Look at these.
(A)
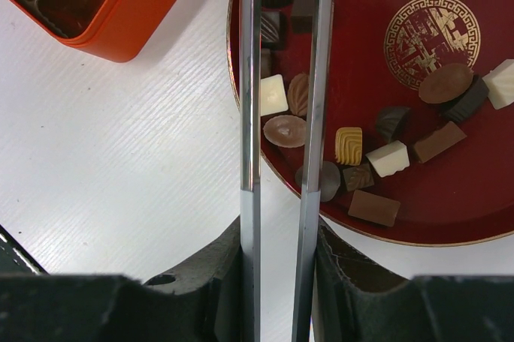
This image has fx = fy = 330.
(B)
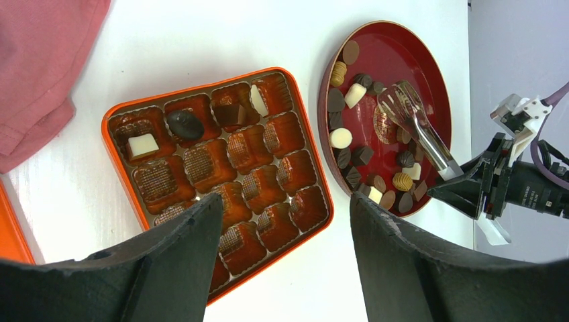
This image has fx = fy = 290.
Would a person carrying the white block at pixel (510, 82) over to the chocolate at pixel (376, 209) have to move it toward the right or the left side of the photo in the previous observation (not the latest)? Left
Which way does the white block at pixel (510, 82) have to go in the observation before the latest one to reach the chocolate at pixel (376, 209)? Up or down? Down
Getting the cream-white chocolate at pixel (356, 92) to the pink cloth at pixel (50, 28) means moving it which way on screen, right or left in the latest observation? Left
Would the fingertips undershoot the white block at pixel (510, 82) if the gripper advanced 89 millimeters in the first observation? Yes
